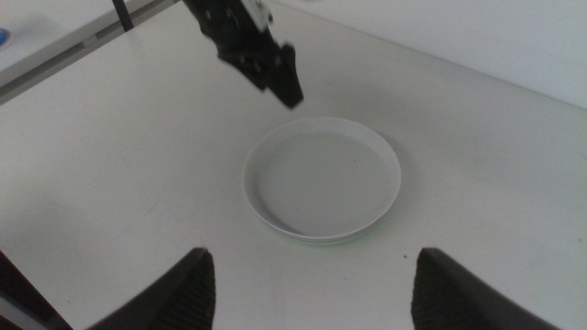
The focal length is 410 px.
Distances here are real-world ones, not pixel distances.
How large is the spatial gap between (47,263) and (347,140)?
0.387m

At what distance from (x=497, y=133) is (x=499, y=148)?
0.079 feet

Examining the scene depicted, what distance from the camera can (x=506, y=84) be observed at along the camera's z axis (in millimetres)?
585

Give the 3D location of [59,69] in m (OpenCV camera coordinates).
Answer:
(-0.427, -0.173, 0.759)

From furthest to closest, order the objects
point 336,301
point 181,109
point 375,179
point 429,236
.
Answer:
1. point 181,109
2. point 375,179
3. point 429,236
4. point 336,301

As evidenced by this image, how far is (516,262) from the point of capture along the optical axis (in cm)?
42.7

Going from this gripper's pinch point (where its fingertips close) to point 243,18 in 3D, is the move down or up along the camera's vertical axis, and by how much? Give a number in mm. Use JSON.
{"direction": "up", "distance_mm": 169}

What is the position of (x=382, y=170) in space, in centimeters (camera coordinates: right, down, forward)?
(10.8, 0.8, 51.0)

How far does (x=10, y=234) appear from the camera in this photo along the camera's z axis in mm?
507

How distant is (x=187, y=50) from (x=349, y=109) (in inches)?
12.31

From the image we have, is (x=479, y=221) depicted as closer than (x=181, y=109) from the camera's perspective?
Yes

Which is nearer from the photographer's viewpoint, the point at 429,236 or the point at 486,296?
the point at 486,296

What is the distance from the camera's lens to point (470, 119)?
1.811 ft

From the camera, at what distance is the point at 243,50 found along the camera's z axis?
407mm

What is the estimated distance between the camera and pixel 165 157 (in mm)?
563

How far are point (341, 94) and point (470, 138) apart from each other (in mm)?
187

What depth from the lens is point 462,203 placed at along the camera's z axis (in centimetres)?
47.5

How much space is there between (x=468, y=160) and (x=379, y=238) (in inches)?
6.23

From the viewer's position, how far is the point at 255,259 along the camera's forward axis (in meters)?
0.454

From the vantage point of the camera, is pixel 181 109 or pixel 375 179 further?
pixel 181 109

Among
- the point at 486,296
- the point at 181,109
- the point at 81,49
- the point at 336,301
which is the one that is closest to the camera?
the point at 486,296

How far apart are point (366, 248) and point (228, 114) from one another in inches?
11.23

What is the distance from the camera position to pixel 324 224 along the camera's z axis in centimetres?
47.1

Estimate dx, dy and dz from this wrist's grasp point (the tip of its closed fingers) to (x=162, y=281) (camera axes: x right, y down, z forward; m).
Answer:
(-0.036, -0.005, -0.026)

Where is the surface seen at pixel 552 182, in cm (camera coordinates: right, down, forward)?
(30.0, 2.2, 48.3)

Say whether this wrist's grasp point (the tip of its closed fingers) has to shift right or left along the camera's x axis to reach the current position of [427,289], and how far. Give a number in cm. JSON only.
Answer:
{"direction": "right", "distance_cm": 2.8}

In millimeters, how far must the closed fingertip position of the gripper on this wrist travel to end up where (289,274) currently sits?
333
